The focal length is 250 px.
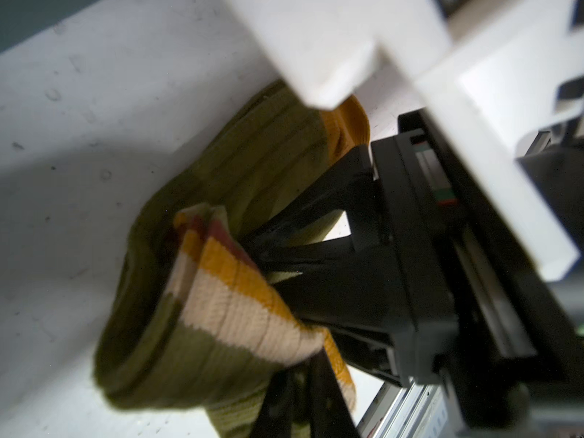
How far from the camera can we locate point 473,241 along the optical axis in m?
0.065

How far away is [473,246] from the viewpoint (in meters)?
0.064

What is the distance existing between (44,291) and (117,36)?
0.090 meters

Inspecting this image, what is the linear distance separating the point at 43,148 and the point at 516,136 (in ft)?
0.454

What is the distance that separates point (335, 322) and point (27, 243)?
106 millimetres

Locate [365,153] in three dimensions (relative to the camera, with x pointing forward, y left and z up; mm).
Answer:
(95, -29, 24)

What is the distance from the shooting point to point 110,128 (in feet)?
0.305

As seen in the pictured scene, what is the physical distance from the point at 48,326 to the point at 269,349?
8.6cm

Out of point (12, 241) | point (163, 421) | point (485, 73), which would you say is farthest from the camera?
point (163, 421)

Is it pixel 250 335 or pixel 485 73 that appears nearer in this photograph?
pixel 485 73

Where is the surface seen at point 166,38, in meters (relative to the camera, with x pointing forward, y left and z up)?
(0.098, 0.050, 0.067)

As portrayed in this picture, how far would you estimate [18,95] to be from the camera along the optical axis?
0.260 feet

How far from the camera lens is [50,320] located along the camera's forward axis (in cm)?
9.4

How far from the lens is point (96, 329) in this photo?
10.2cm

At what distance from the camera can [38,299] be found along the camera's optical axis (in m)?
0.091

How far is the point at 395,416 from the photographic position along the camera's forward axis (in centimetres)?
24.5

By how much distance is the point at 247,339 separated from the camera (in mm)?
68

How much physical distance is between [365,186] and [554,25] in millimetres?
59

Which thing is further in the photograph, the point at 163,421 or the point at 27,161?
the point at 163,421

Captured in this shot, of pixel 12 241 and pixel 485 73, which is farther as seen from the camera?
pixel 12 241

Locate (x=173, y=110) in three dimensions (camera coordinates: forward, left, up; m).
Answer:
(0.103, 0.049, 0.042)

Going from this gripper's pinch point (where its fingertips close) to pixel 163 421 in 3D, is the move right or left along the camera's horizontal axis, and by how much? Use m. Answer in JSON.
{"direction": "left", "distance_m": 0.064}

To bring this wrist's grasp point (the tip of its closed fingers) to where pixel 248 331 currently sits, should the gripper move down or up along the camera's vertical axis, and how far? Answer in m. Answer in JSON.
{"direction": "up", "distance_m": 0.021}

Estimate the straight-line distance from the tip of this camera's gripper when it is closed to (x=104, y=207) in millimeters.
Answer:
91

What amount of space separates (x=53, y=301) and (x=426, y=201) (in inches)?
5.28

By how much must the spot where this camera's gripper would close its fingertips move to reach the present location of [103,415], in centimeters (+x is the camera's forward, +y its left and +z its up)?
(1.3, 8.2, -2.9)

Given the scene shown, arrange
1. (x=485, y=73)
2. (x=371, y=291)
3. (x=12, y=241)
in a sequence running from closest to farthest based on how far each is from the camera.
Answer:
(x=485, y=73), (x=371, y=291), (x=12, y=241)
